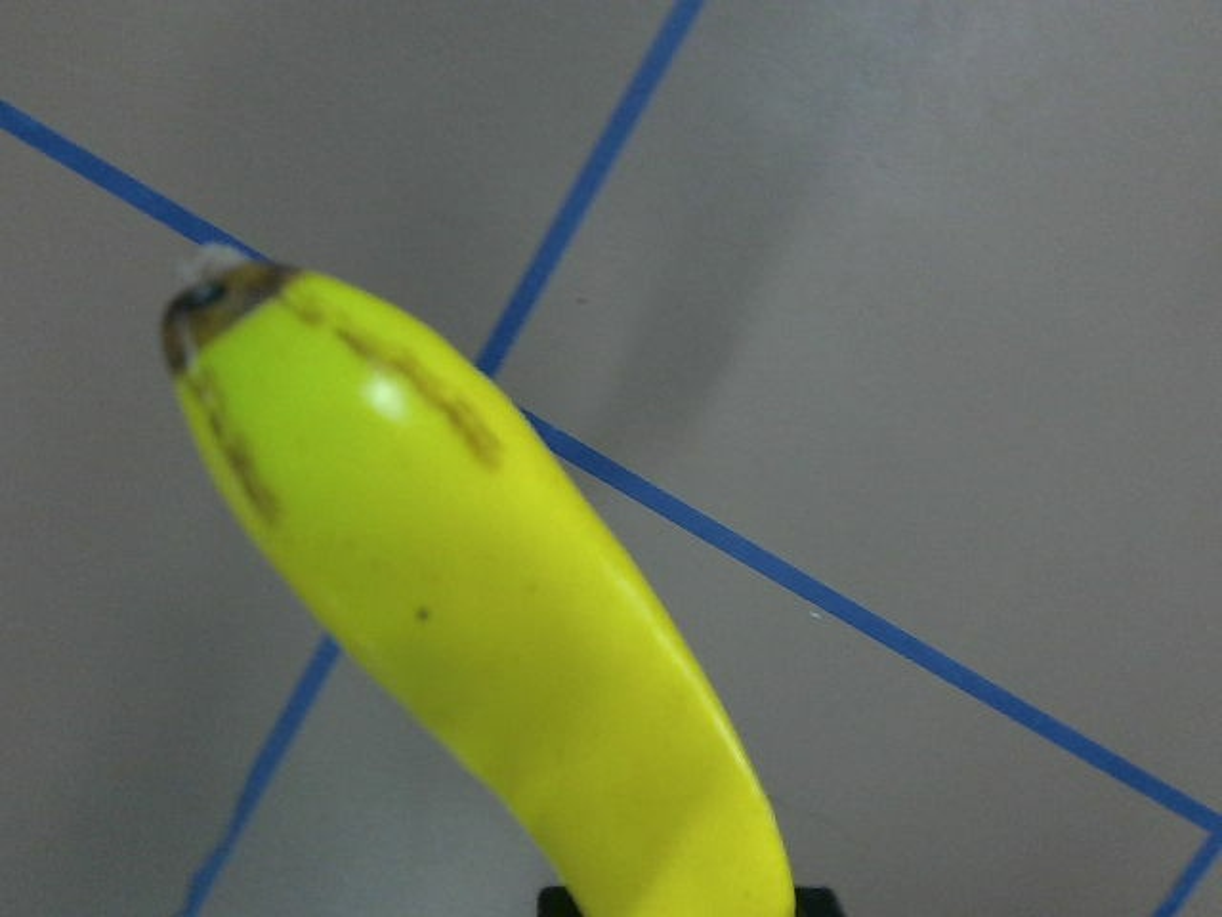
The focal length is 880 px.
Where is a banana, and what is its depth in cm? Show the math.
Location: (516, 631)
Opposite edges: (383, 684), (594, 511)
Apparent size = √((594 - 383)² + (684 - 511)²) = 273 px
Physical size ≈ 3.7 cm
Depth = focal length × physical size / apparent size = 880 × 3.7 / 273 = 11.9 cm
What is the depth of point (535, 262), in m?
0.369
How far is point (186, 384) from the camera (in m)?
0.115
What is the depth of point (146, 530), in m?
0.382
